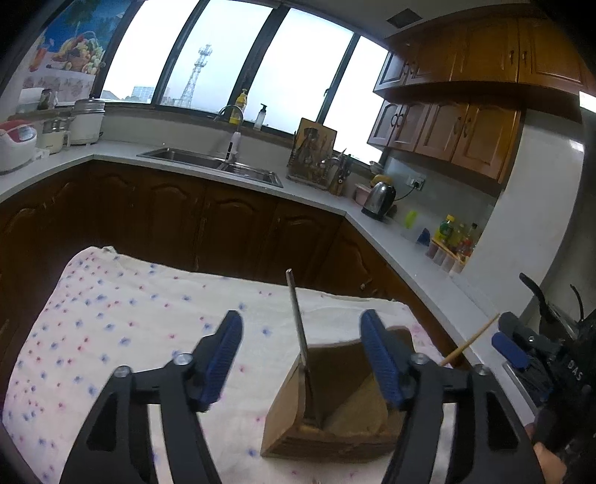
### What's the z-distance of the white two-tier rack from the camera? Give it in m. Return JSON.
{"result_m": null}

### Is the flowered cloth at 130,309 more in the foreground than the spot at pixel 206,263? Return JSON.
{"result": true}

